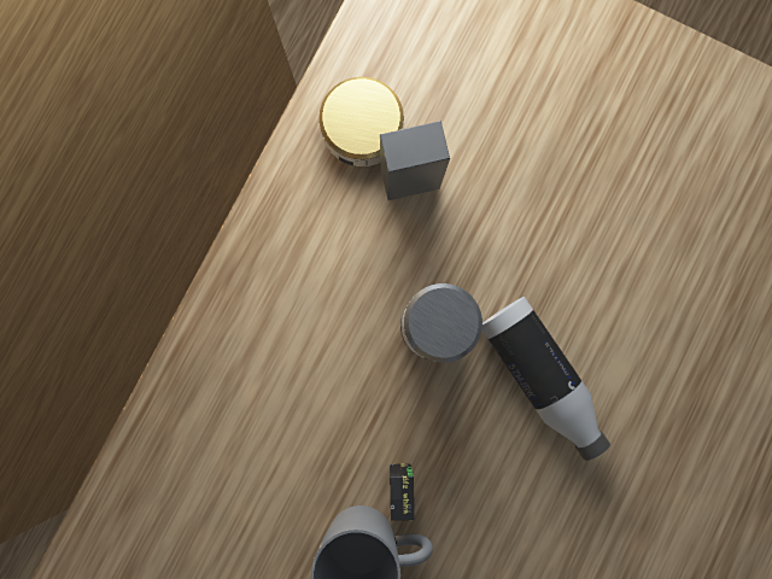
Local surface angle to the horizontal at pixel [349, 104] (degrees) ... 0 deg
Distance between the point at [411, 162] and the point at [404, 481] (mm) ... 285 millimetres
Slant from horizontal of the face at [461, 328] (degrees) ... 0 deg
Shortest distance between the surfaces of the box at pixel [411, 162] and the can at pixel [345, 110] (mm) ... 5 millimetres
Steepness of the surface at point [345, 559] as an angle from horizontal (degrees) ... 1 deg
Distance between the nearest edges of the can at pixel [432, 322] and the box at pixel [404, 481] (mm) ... 106 millimetres
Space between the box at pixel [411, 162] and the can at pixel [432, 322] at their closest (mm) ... 104 millimetres
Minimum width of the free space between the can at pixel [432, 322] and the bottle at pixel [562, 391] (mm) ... 11 millimetres
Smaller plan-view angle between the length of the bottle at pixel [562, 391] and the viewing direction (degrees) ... 35 deg
